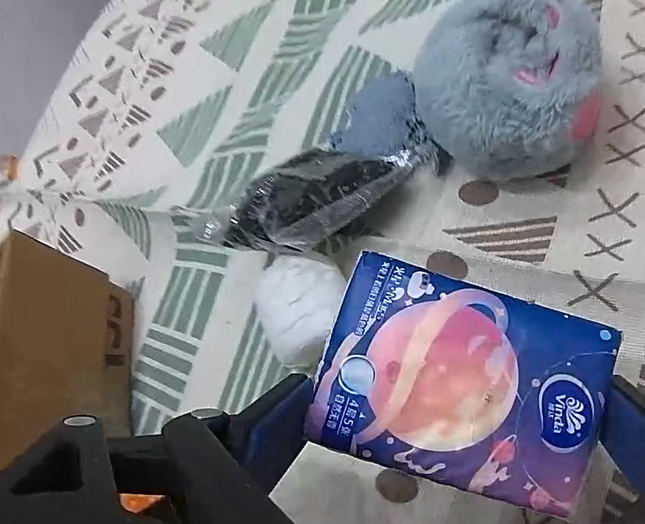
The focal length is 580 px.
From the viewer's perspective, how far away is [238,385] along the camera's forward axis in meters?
0.281

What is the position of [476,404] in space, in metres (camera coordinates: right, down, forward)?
(0.032, 0.030, 0.118)

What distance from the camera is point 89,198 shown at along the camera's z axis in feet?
1.382

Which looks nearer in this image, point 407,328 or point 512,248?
point 407,328

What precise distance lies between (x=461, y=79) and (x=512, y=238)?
68mm

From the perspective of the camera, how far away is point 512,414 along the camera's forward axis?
116 millimetres

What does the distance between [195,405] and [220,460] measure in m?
0.223

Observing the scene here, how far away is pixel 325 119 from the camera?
0.308 meters

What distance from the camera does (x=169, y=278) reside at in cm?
35.3

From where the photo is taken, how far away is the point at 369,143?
266 mm

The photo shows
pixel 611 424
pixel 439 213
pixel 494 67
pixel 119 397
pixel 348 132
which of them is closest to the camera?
pixel 611 424

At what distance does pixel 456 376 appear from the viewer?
12.1 centimetres

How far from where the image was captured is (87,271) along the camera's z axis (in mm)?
340

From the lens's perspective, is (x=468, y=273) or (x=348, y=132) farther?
(x=348, y=132)

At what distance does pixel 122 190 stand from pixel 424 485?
1.034 feet

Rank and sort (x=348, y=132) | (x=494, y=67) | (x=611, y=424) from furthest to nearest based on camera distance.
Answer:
(x=348, y=132) → (x=494, y=67) → (x=611, y=424)

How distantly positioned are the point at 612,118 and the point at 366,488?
7.46 inches

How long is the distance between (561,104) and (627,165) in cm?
5.4

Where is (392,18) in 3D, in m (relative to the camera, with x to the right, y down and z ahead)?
(0.037, -0.144, 0.325)

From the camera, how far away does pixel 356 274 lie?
0.134 m

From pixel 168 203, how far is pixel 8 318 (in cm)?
13.0

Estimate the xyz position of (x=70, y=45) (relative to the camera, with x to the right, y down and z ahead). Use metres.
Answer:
(-0.727, -0.574, 1.445)

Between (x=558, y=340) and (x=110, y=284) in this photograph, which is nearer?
(x=558, y=340)
